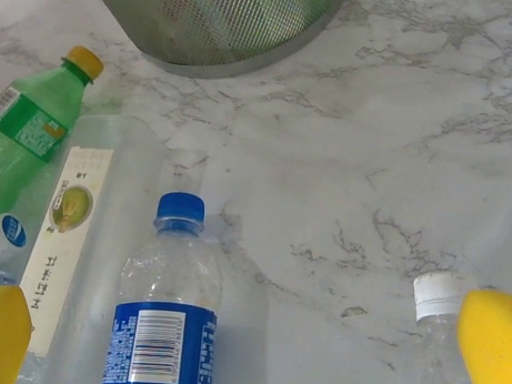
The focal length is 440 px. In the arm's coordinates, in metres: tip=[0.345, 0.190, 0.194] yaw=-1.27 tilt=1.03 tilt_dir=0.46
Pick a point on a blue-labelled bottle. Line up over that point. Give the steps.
Blue-labelled bottle: at (164, 319)
Spot straight below the gripper: (327, 382)
Gap right in the image ≈ -0.074 m
Gap up in the image ≈ 0.025 m
Image right, in the arm's axes = (cos(yaw), sin(yaw)) = (cos(-1.27), sin(-1.27)) = (0.296, -0.955)
Image up, in the arm's axes = (-sin(yaw), cos(yaw)) = (0.955, 0.296)
Move = gap right × image right + gap up × image up = -0.074 × (0.296, -0.955) + 0.025 × (0.955, 0.296) = (0.002, 0.078) m
Goal = tip + move = (0.345, 0.190) + (0.002, 0.078) = (0.347, 0.268) m
Length of the move = √(0.002² + 0.078²) = 0.078 m
Lined up before moving (within 0.02 m)? 0.078 ≥ 0.02, so no
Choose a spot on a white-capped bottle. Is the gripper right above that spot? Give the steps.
White-capped bottle: at (432, 300)
Spot straight below the gripper: (327, 382)
Gap right in the image ≈ 0.058 m
Gap up in the image ≈ 0.032 m
Image right, in the arm's axes = (cos(yaw), sin(yaw)) = (cos(-1.27), sin(-1.27)) = (0.296, -0.955)
Image up, in the arm's axes = (-sin(yaw), cos(yaw)) = (0.955, 0.296)
Move = gap right × image right + gap up × image up = 0.058 × (0.296, -0.955) + 0.032 × (0.955, 0.296) = (0.048, -0.046) m
Goal = tip + move = (0.345, 0.190) + (0.048, -0.046) = (0.393, 0.144) m
Length of the move = √(0.048² + (-0.046)²) = 0.066 m
Lined up (within 0.02 m)? 0.066 ≥ 0.02, so no
